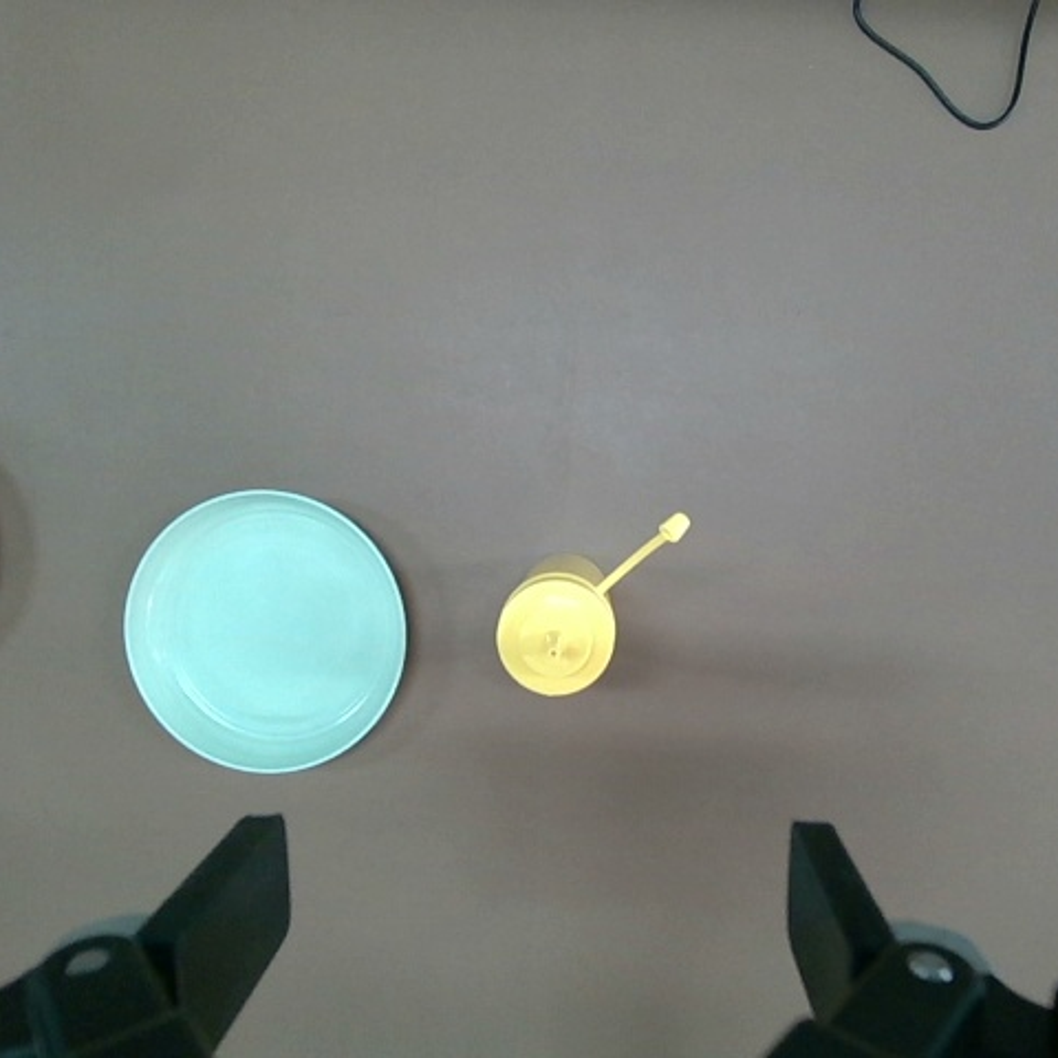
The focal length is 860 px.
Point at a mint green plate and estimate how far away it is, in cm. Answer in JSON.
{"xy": [267, 618], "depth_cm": 60.8}
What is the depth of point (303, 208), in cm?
59.9
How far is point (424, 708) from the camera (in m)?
0.616
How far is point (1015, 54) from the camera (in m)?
0.582
